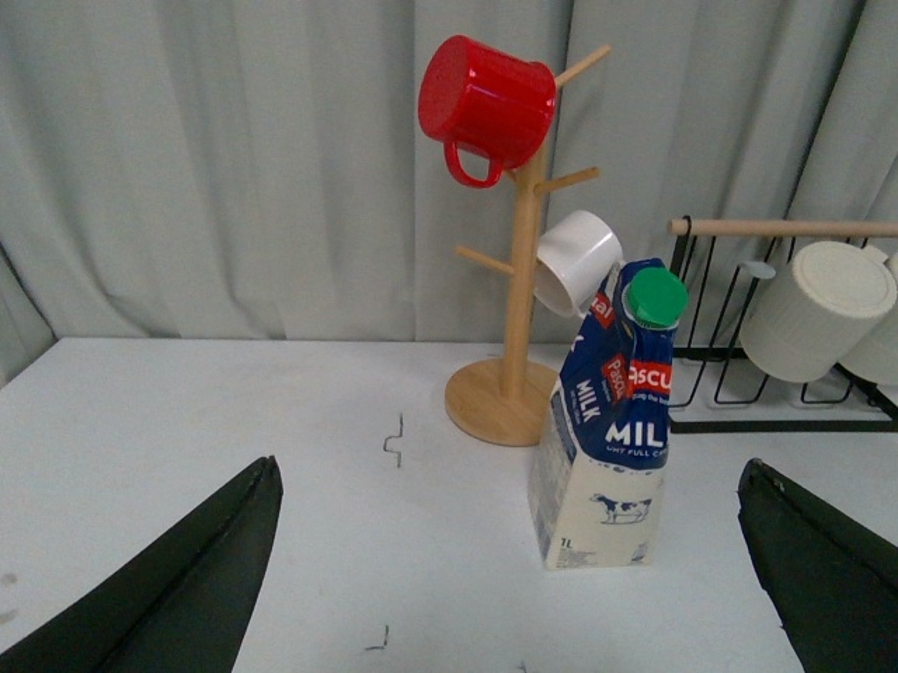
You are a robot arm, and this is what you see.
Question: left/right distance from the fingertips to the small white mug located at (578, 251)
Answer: 9.6 cm right.

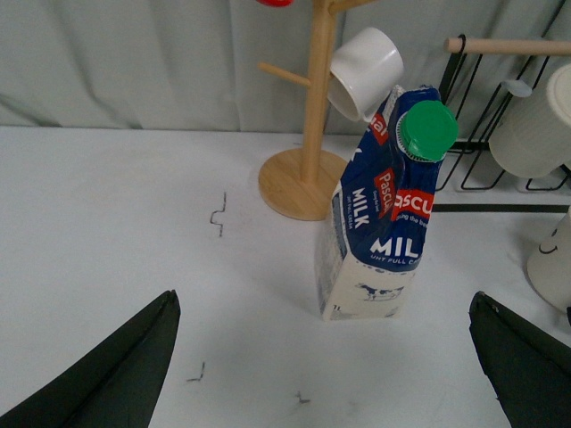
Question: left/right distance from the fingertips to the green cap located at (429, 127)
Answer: 6.6 cm right.

